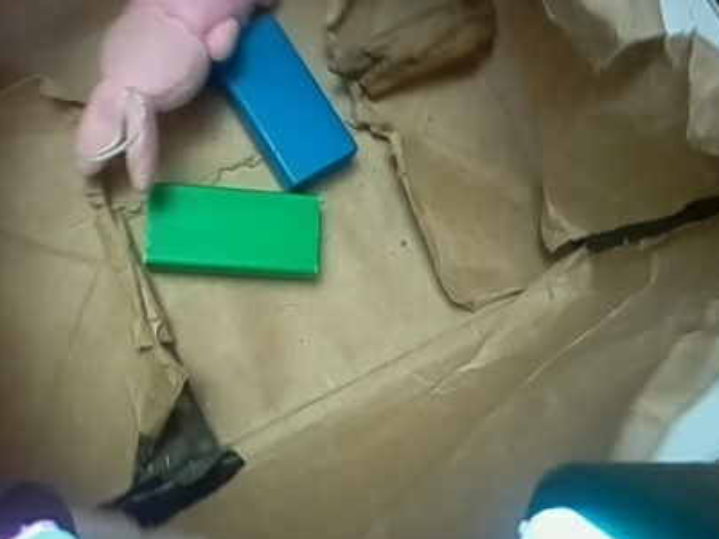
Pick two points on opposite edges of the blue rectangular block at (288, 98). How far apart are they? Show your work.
Real size ≈ 3.0 cm
Opposite edges: (247, 125), (315, 81)
Apparent size = √((315 - 247)² + (125 - 81)²) = 81 px
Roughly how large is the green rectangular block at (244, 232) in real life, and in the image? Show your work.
Real size ≈ 6.0 cm
Opposite edges: (148, 226), (318, 237)
Apparent size = √((318 - 148)² + (237 - 226)²) = 170 px
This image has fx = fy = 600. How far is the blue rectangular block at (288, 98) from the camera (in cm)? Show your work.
Distance from the camera = focal length · real size / apparent size = 600 · 3.0 / 81 = 22.2 cm
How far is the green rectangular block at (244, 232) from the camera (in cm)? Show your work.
Distance from the camera = focal length · real size / apparent size = 600 · 6.0 / 170 = 21.2 cm
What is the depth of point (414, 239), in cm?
22.7
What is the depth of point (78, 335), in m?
0.21
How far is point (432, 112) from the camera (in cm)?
23.3
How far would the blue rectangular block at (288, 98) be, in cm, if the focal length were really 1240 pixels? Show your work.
Distance from the camera = focal length · real size / apparent size = 1240 · 3.0 / 81 = 45.9 cm
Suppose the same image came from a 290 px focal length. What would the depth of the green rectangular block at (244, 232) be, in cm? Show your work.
Distance from the camera = focal length · real size / apparent size = 290 · 6.0 / 170 = 10.2 cm
